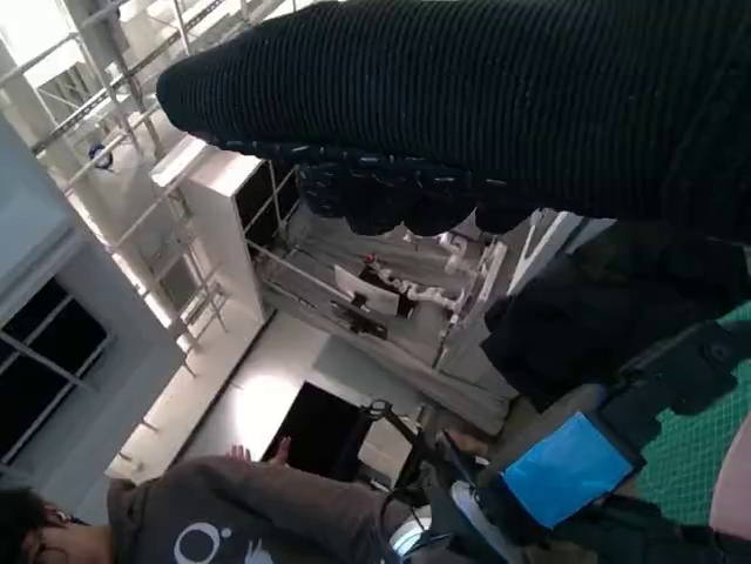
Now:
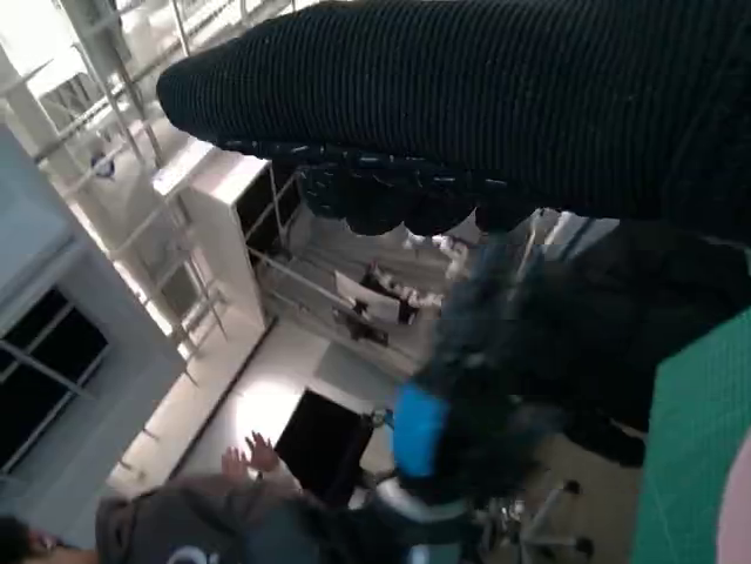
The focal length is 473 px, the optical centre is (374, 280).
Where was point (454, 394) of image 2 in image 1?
moved
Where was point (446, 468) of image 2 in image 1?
moved
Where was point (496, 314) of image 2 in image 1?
moved
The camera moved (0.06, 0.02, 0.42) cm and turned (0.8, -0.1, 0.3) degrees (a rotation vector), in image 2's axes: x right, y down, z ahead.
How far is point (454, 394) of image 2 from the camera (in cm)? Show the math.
In image 1: it moved, so can't triangulate
Depth by eye: about 22.7 cm
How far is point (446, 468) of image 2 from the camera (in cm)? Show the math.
In image 1: it moved, so can't triangulate
Depth by eye: about 24.0 cm
